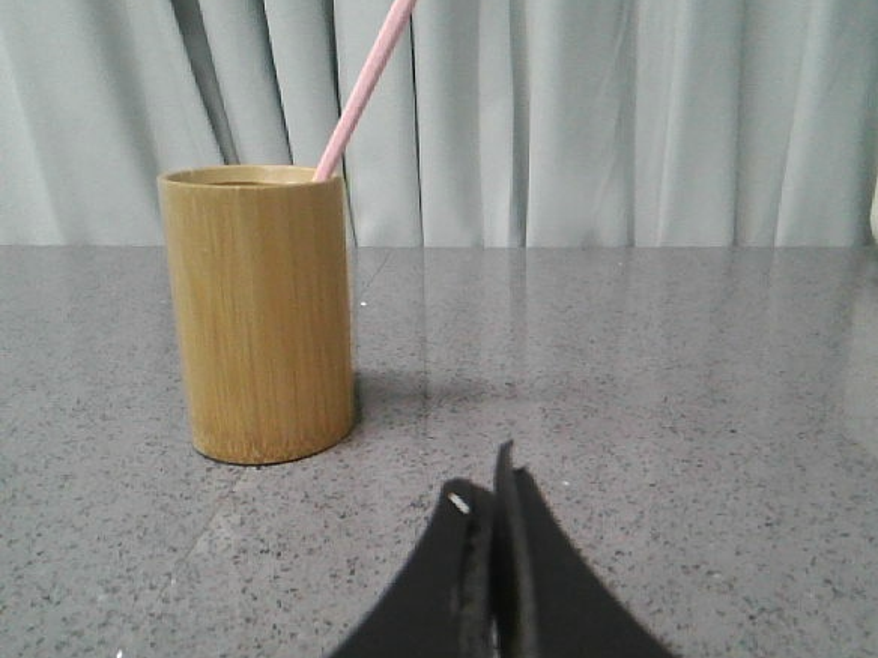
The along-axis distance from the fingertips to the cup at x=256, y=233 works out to 21.0 cm.
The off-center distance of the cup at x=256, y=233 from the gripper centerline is 9.8 cm left.
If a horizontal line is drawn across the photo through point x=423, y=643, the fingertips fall above it.
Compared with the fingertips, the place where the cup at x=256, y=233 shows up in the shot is higher.
